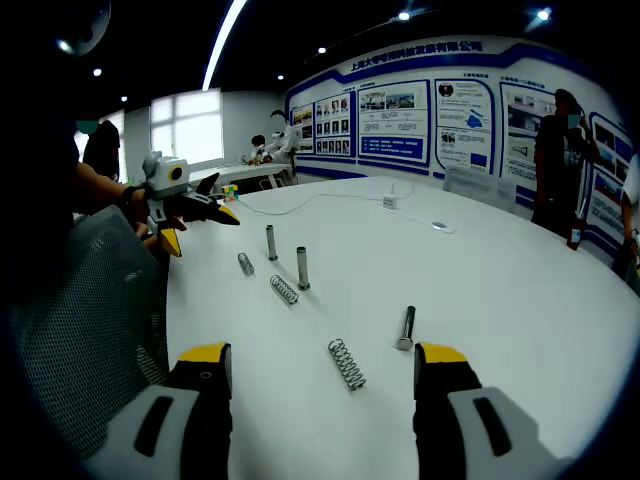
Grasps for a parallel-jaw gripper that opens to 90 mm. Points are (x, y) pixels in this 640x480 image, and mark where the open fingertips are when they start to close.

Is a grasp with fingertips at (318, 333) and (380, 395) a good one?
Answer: Yes

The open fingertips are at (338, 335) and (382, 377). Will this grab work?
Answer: No

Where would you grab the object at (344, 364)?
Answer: [[323, 344], [372, 386]]

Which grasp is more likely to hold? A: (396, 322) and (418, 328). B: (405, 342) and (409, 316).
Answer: A

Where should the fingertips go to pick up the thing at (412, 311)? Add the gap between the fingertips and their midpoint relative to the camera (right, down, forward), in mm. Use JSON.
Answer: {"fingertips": [[392, 325], [421, 331]], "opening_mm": 33, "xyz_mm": [88, 87, 199]}

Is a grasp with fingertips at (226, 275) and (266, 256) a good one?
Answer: No

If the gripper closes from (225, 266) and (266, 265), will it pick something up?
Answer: No

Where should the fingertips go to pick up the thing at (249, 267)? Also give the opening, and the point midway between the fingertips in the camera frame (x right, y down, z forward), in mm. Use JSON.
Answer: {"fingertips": [[235, 268], [256, 262]], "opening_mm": 37, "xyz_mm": [-123, 30, 317]}

